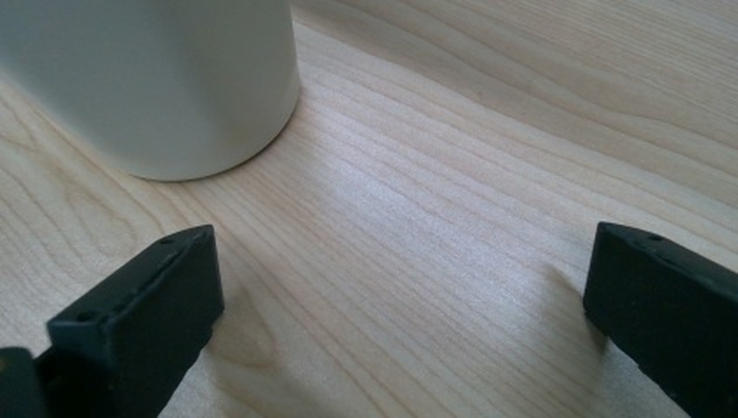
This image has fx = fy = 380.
which farther the point at <444, 67> or the point at <366, 368>:
The point at <444, 67>
which farther the point at <643, 26> or the point at <630, 222>:
The point at <643, 26>
which farther the point at <28, 47> or the point at <446, 208>:
The point at <446, 208>
the point at <167, 176> z distance from camera:
0.107 metres
